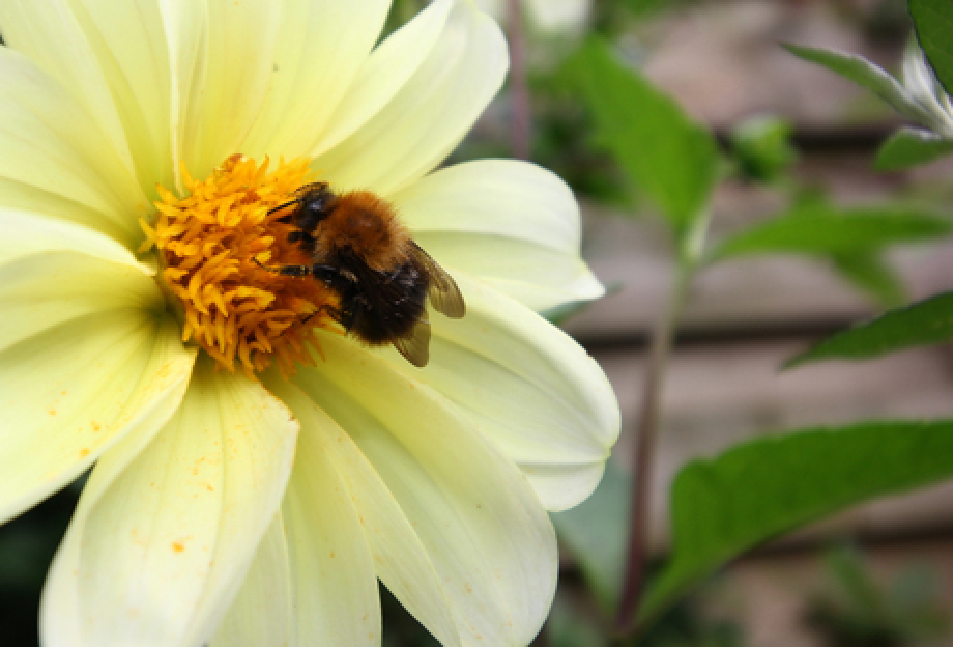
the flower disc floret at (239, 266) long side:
2 centimeters
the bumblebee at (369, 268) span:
2 centimeters
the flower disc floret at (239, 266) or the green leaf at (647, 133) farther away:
the green leaf
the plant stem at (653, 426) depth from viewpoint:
15 centimeters
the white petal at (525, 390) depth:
10 centimeters
